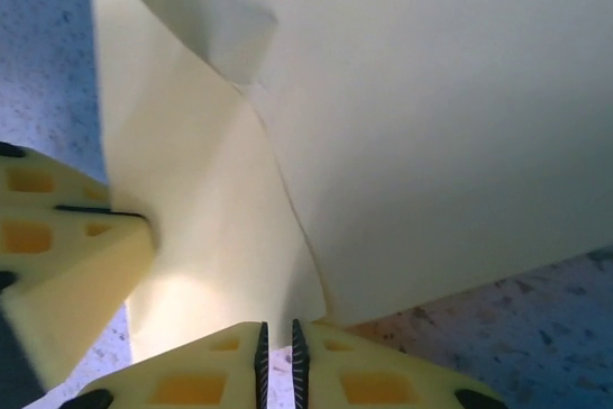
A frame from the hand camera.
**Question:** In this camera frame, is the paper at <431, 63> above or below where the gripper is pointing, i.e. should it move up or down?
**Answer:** up

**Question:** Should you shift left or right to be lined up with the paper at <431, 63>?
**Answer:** right

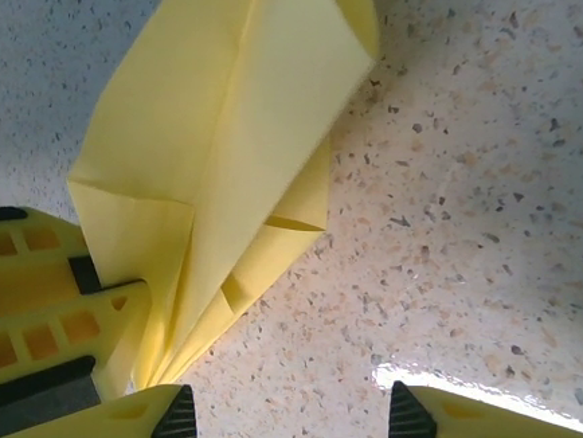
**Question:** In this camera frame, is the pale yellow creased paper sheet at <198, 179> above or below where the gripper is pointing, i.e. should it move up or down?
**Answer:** up

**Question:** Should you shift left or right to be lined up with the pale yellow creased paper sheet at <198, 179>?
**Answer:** left

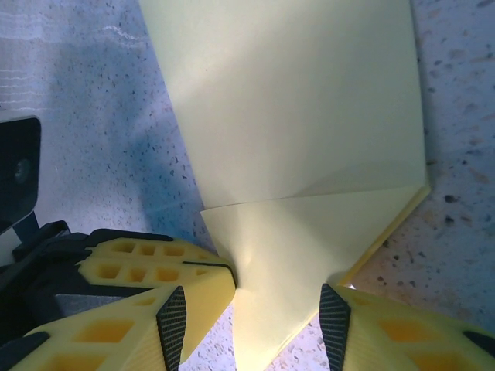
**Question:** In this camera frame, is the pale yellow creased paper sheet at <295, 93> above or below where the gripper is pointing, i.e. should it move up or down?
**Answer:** up

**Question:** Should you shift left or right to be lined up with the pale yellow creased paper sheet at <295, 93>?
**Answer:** right

